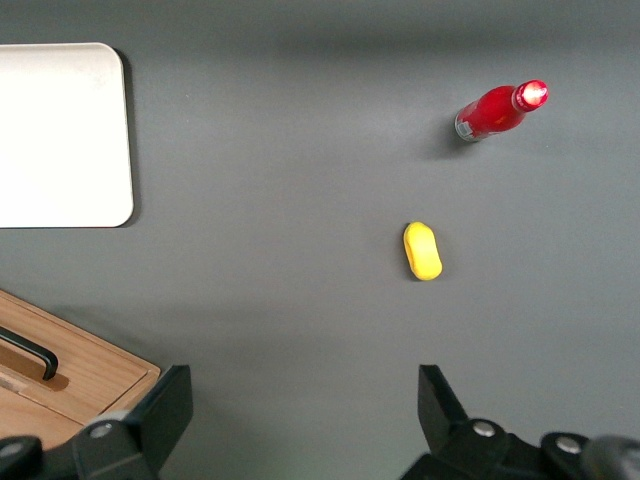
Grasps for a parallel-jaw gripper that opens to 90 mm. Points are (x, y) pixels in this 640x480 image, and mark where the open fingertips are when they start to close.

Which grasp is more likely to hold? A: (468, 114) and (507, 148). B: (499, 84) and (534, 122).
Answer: B

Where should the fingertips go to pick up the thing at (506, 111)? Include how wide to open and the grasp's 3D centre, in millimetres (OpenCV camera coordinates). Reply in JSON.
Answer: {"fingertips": [[505, 81], [523, 126]], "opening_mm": 51, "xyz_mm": [201, -144, 403]}

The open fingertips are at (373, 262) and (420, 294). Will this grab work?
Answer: No

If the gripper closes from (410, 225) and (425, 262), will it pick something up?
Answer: No

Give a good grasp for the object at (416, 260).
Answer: [[399, 255], [439, 244]]

